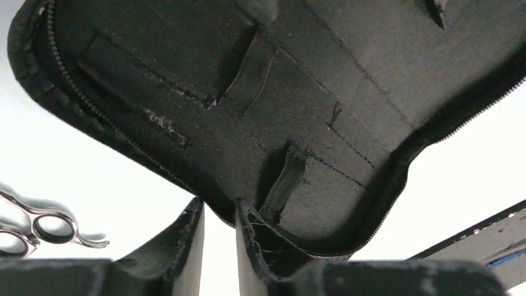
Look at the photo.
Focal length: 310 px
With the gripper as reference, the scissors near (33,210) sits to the left.
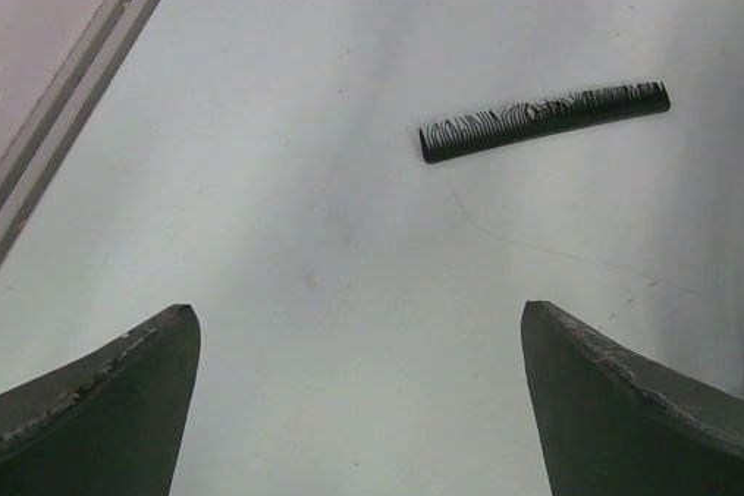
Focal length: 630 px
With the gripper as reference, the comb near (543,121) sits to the right.
